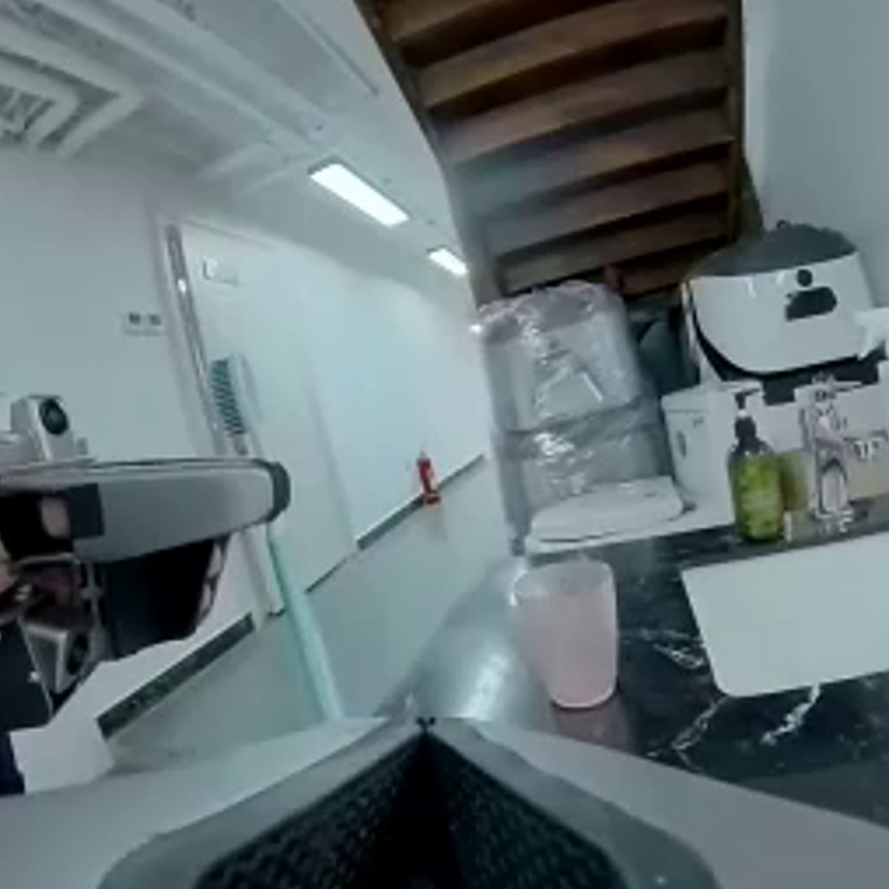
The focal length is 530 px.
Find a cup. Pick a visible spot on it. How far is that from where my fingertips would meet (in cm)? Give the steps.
Where the fingertips would meet: pixel (395, 716), depth: about 10.7 cm
Cup: pixel (561, 628), depth: about 35.9 cm
Ahead = object depth - fingertip depth = 35.9 - 10.7 = 25.2 cm
Right of the fingertips: about 10.1 cm
Down from the fingertips: about 6.1 cm
Distance = sqrt(ahead^2 + right^2 + down^2) = sqrt(25.2^2 + 10.1^2 + 6.1^2) = 27.8 cm
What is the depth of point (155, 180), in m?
2.22
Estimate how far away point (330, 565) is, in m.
3.02
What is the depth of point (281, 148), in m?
2.41
